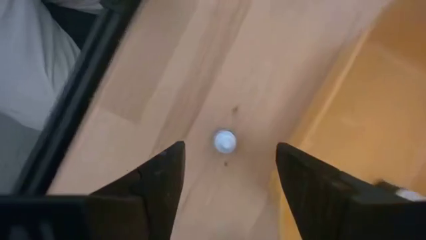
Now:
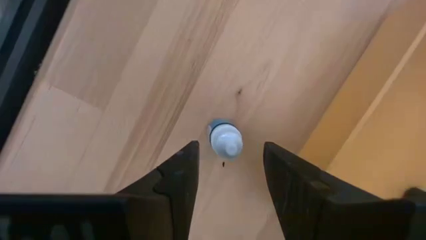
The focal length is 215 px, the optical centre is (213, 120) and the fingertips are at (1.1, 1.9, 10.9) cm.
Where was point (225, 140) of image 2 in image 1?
[223, 142]
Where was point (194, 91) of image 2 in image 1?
[203, 108]
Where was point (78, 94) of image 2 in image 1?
[119, 112]
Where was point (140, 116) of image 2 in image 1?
[163, 128]
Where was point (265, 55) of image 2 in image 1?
[252, 82]
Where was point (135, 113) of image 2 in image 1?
[159, 125]
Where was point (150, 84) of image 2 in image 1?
[170, 105]
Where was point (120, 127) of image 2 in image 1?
[148, 136]
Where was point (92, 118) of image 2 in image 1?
[128, 130]
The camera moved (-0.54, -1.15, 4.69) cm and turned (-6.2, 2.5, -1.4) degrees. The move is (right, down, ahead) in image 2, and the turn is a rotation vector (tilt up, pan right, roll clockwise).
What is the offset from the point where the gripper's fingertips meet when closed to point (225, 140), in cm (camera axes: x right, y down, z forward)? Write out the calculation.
Match in image 1: (223, 142)
Lens distortion: small
Without the rotation = (223, 142) rotated by (6.2, -2.5, 1.4) degrees = (213, 119)
Shift in y = 119 - 140 = -21 px
Pixels from centre = 119 - 120 = -1 px
Depth = (focal length × move down - pixels from centre × move ahead) / shift = (215 × (-1.15) - (-1) × 4.69) / (-21) = (-247.25 - (-4.69)) / (-21) = -242.56 / (-21) = 11.6 cm
Right of the camera = (x - centre x) × depth / focal length = (225 - 213) × 11.6 / 215 = 0.6 cm
Down from the camera = (y - centre y) × depth / focal length = (140 - 120) × 11.6 / 215 = 1.1 cm
Offset = (right, down, depth) - fingertips = (0.6, 1.1, 11.6) - (1.1, 1.9, 10.9) = (-0.5, -0.8, 0.7) cm
Would the fingertips close on that exact spot? maybe
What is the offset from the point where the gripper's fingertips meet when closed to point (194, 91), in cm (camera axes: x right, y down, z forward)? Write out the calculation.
Match in image 1: (203, 108)
Lens distortion: small
Without the rotation = (203, 108) rotated by (6.2, -2.5, 1.4) degrees = (194, 84)
Shift in y = 84 - 91 = -7 px, too small to triangulate
Depth ≈ 14.0 cm
Right of the camera = (x - centre x) × depth / focal length = (194 - 213) × 14.0 / 215 = -1.2 cm
Down from the camera = (y - centre y) × depth / focal length = (91 - 120) × 14.0 / 215 = -1.9 cm
Offset = (right, down, depth) - fingertips = (-1.2, -1.9, 14.0) - (1.1, 1.9, 10.9) = (-2.3, -3.8, 3.1) cm
Would the fingertips close on that exact spot? no
